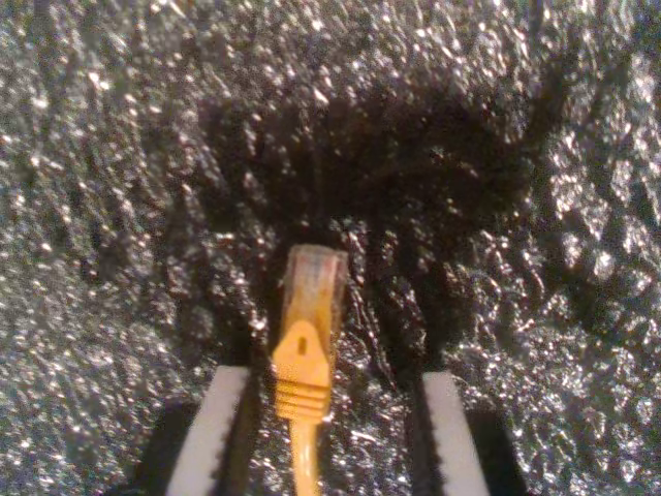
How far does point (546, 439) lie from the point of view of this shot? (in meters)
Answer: About 0.15 m.
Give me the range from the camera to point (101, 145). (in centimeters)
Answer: Maybe 12 cm.
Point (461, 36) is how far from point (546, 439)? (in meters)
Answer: About 0.10 m, straight-line.
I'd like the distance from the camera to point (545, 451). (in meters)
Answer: Its depth is about 0.15 m.
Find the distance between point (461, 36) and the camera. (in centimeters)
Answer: The camera is 11 cm from point (461, 36).
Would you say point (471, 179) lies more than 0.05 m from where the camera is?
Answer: Yes.
